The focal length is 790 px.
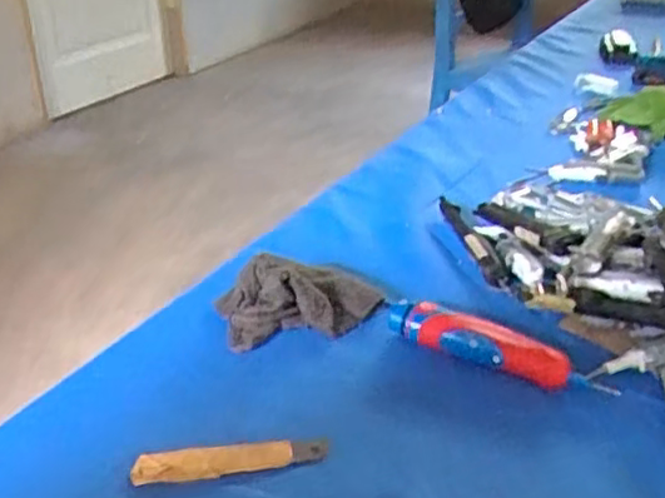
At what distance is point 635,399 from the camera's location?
0.490m

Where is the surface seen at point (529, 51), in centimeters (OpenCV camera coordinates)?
(29.6, -29.6, 117.2)

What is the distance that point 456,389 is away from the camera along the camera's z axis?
510 millimetres

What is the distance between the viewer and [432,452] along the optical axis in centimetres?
46.9

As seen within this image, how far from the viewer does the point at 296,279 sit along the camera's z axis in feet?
1.907

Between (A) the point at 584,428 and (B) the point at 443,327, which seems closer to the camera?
(A) the point at 584,428

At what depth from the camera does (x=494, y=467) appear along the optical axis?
1.483ft

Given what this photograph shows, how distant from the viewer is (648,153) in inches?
32.71

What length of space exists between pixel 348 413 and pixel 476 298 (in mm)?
172

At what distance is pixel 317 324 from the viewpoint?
0.578 m

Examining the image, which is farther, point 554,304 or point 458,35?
point 458,35

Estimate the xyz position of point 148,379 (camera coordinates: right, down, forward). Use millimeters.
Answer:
(-125, 89, 536)

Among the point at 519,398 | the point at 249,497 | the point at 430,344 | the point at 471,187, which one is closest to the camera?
the point at 249,497

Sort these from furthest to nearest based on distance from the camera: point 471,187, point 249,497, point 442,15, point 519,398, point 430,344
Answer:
point 442,15
point 471,187
point 430,344
point 519,398
point 249,497

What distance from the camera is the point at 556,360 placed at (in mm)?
508

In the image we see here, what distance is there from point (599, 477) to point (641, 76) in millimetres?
770

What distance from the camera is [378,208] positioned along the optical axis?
76.1 centimetres

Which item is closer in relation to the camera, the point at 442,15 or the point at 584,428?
the point at 584,428

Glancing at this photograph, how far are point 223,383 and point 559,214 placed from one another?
0.357m

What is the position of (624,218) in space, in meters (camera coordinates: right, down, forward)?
(0.244, -0.026, 0.648)

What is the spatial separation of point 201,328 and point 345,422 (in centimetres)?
15.2

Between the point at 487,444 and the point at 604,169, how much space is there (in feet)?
1.365

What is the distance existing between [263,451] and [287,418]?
0.036m
